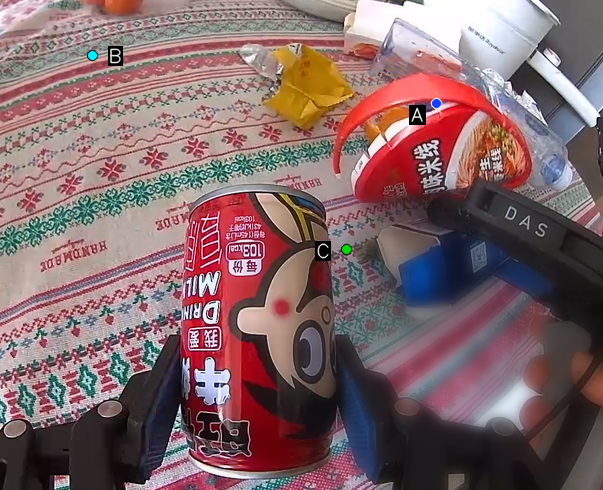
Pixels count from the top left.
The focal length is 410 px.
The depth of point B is 22 centimeters.
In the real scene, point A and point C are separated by 10 centimeters, point to point.
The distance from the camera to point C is 21 centimeters.
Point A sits 14 centimeters from the camera.
